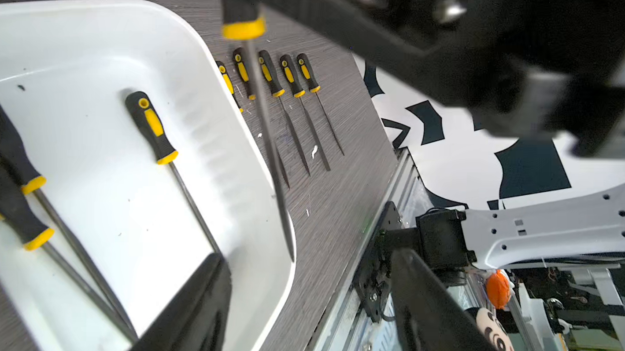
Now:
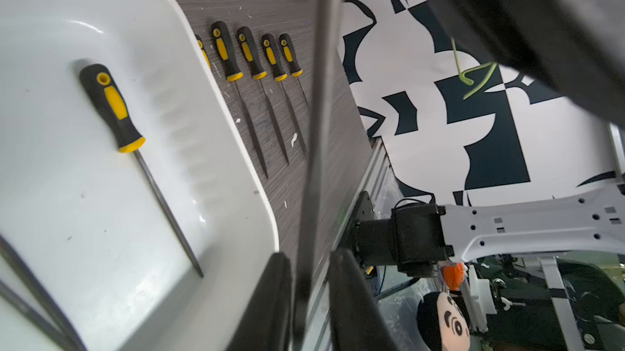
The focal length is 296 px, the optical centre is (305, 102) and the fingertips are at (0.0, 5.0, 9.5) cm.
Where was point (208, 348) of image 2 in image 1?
[232, 337]
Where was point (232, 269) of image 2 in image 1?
[256, 269]
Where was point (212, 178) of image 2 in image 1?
[236, 185]
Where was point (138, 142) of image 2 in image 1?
[172, 155]
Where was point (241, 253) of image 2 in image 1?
[263, 253]
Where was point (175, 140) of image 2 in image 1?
[204, 153]
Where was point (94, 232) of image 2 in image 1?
[138, 229]
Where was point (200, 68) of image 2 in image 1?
[221, 91]
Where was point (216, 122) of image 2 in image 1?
[236, 136]
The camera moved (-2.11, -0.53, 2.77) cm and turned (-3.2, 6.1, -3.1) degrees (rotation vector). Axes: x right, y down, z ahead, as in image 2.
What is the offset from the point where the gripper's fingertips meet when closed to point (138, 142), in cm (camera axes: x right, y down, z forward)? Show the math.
Same point in image 1: (172, 155)
Lens distortion: small, but non-square pixels can throw off triangulation
Depth by eye ≈ 21.5 cm
Right of the camera = (x − centre x) × depth ÷ focal length = (138 − 305) × 21.5 ÷ 296 = -12.1 cm
Down from the camera = (y − centre y) × depth ÷ focal length = (142 − 102) × 21.5 ÷ 296 = 2.9 cm
From the fingertips = (right, down, depth) − fingertips = (-12.1, 2.9, 21.5) − (0.0, 5.0, 9.5) = (-12.1, -2.1, 12.0) cm
Between the fingers? no
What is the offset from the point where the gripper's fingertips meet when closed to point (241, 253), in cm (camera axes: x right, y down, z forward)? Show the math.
Same point in image 1: (263, 253)
Lens distortion: small
With the camera's turn undone = (263, 253) rotated by (3.2, -6.1, 3.1) degrees = (224, 232)
Disparity in y = 232 − 253 = -21 px
Pixels from centre = 232 − 102 = 130 px
Depth = (focal length × move down − pixels from centre × move ahead) ÷ disparity = (296 × (-0.53) − 130 × 2.77) ÷ (-21) = (-156.88 − 360.1) ÷ (-21) = -516.98 ÷ (-21) = 24.6 cm
Right of the camera ≈ -5.3 cm
Down from the camera ≈ 11.8 cm
From the fingertips = (right, down, depth) − fingertips = (-5.3, 11.8, 24.6) − (0.0, 5.0, 9.5) = (-5.3, 6.8, 15.1) cm
Between the fingers? no
